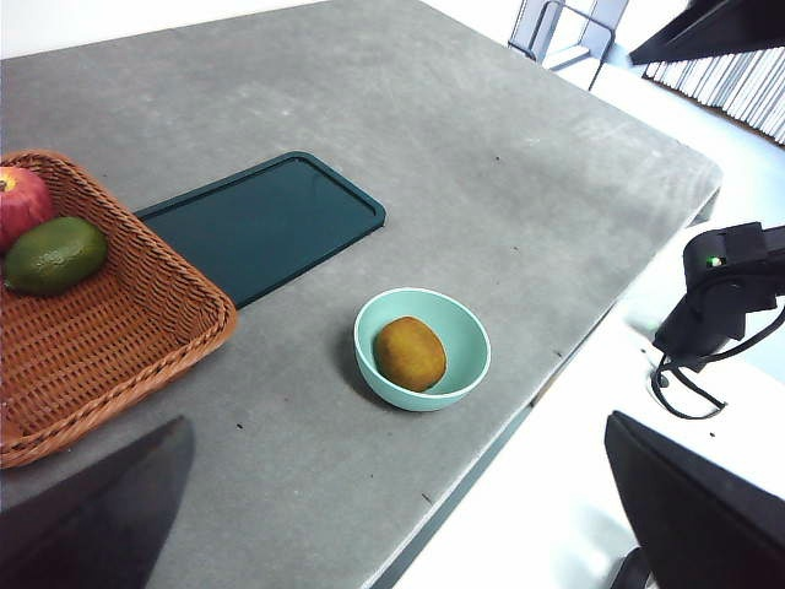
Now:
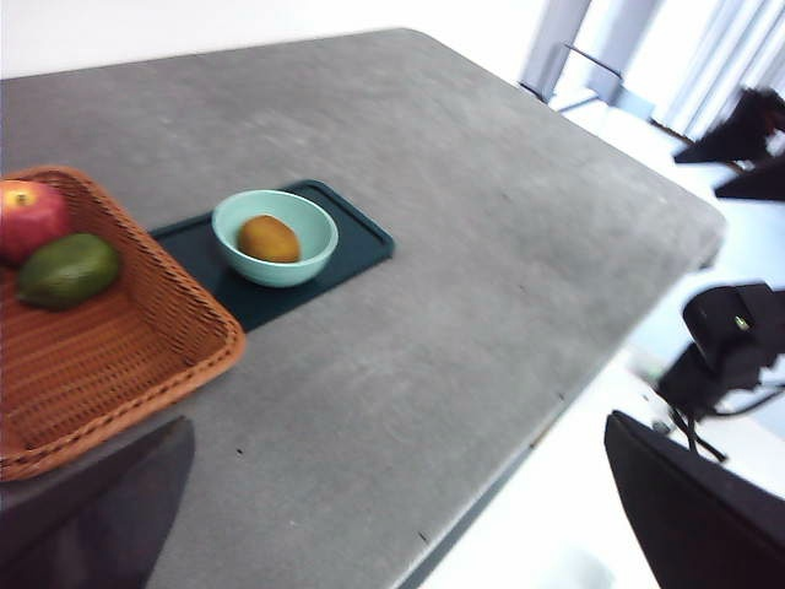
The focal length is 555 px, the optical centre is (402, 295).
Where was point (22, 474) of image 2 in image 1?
[20, 460]
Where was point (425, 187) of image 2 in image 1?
[414, 152]
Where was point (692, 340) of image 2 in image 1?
[686, 287]
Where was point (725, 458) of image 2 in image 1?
[724, 405]
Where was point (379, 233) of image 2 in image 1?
[370, 202]
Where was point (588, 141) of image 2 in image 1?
[579, 97]
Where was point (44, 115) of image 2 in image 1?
[23, 100]
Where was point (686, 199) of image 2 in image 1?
[680, 151]
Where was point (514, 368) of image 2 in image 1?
[511, 330]
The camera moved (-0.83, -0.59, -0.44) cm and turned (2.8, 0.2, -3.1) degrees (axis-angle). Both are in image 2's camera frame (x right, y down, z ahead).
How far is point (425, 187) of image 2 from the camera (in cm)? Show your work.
Same point in image 1: (414, 152)
Lens distortion: small
With the camera's turn undone = (414, 152) rotated by (-2.8, -0.2, 3.1) degrees = (419, 181)
Disparity in x = 419 - 425 = -6 px, too small to triangulate
Depth ≈ 79.4 cm
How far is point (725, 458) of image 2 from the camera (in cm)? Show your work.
Same point in image 1: (724, 405)
Lens distortion: small
With the camera's turn undone = (724, 405) rotated by (-2.8, -0.2, 3.1) degrees = (718, 451)
Disparity in x = 718 - 725 = -7 px, too small to triangulate
Depth ≈ 55.9 cm
